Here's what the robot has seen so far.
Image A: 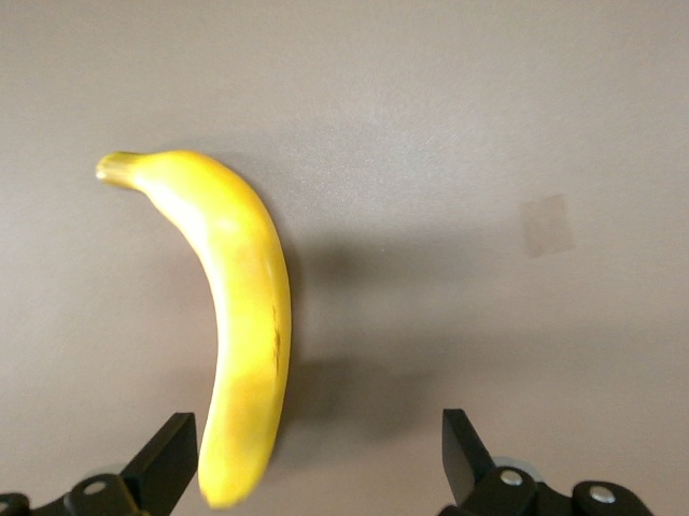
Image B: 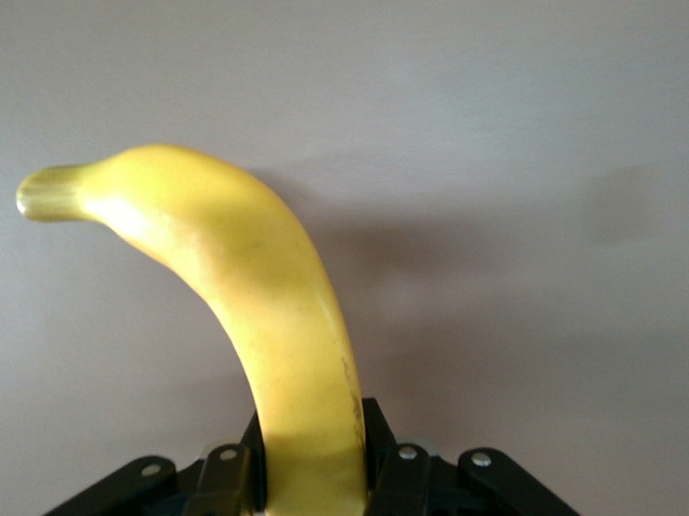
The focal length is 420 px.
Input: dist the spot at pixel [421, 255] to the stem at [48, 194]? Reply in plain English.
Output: Just about 13.3 centimetres.
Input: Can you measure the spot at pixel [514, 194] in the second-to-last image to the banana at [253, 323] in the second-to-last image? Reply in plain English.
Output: Around 14.2 centimetres.
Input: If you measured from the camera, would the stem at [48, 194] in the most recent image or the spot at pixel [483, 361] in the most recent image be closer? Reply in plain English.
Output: The stem at [48, 194] in the most recent image is closer.
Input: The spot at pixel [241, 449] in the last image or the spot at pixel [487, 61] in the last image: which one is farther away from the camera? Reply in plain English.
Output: The spot at pixel [487, 61] in the last image, it's more distant.
